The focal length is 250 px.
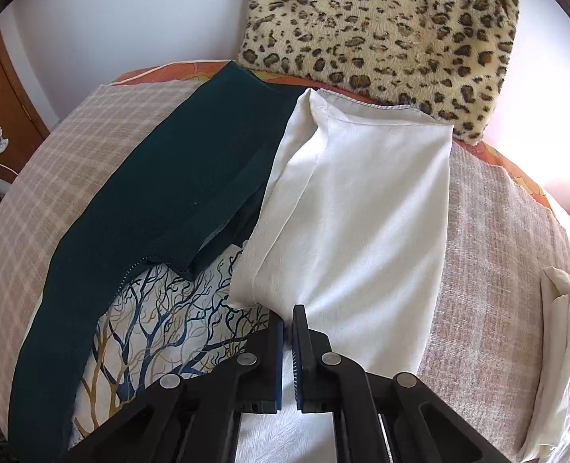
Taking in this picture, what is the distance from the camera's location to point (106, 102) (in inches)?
12.14

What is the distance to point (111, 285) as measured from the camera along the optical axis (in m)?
0.136

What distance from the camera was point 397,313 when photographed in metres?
0.128

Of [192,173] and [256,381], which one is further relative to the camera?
[192,173]

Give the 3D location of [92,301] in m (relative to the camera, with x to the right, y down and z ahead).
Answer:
(-0.137, 0.047, 0.130)

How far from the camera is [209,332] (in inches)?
5.11

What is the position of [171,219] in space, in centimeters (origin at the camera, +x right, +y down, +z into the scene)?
(-8.1, -0.9, 16.4)

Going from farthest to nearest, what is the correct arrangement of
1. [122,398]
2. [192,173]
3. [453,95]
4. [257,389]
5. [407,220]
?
1. [453,95]
2. [192,173]
3. [407,220]
4. [122,398]
5. [257,389]

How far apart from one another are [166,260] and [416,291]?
15.7cm

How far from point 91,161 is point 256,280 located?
10.22 inches

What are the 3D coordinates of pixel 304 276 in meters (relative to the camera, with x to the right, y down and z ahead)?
(0.011, 0.025, 0.135)

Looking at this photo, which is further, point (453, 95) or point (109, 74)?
point (109, 74)

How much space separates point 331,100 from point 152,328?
0.275m

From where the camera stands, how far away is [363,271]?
0.140 metres

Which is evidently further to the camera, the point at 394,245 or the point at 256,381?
the point at 394,245

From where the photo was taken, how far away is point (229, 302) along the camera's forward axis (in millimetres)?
138

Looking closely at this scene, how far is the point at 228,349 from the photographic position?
12.6cm

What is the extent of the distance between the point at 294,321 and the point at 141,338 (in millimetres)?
102

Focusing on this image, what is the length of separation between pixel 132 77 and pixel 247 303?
50.4 centimetres

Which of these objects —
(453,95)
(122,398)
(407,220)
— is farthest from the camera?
(453,95)

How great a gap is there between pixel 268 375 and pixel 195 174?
16.4 cm

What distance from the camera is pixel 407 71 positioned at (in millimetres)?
227

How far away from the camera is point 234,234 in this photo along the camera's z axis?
162 millimetres
